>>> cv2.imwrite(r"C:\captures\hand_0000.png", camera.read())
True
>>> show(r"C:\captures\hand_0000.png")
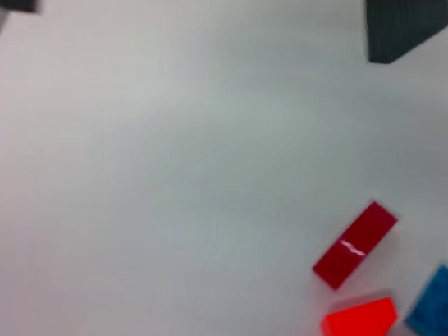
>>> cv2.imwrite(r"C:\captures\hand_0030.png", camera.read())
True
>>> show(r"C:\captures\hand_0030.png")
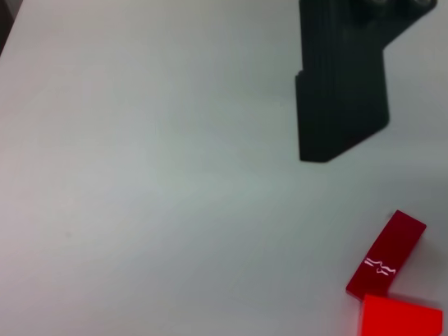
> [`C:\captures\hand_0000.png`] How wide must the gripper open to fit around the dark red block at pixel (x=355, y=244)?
15 millimeters.
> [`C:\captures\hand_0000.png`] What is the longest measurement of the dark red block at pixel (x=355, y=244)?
47 millimeters.
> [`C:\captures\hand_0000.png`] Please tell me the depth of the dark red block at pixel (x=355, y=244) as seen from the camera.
239 millimeters.
